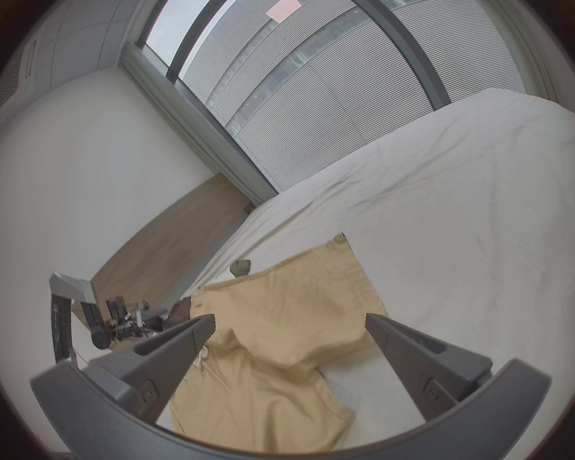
Q1. depth of the point at (226, 293)
Measure in m. Return JSON.
A1. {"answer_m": 0.43}

Q2. Please tell me the depth of the point at (204, 94) as seen from the camera. Measure in m. Return JSON.
A2. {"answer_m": 1.10}

Q3. How far apart are the point at (274, 192) and the point at (170, 217) in real space, point to point? Measure in m. Return JSON.
A3. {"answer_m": 0.83}

Q4. Roughly how much farther back than the point at (170, 217) is the point at (293, 164)? Measure in m. Return JSON.
A4. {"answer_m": 0.28}

Q5. distance from camera to the point at (183, 141)? Measure in m. Return JSON.
A5. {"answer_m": 1.26}

Q6. Tell me how far into the scene the point at (274, 192) sits, measured from the camera. Measure in m. Return JSON.
A6. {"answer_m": 1.37}

Q7. The point at (284, 184) is less than 0.6 metres from camera, true? Return JSON.
A7. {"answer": false}

Q8. Not the pixel distance, the real one: how far is the point at (284, 184) from the point at (293, 164)? Measure in m. Return JSON.
A8. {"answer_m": 0.20}

